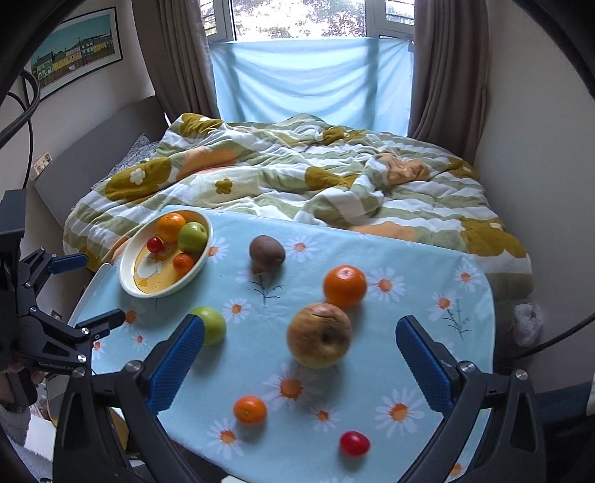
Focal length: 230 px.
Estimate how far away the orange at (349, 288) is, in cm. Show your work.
Real span ≈ 5.4 cm
Edge pixels: (325, 276), (363, 295)
Apparent span = √((363 − 325)² + (295 − 276)²) = 42 px
Depth = focal length × real span ÷ apparent span = 230 × 5.4 ÷ 42 = 29.6 cm
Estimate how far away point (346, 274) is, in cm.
27.9
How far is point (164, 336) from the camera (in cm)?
27.8
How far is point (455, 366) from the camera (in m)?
0.063
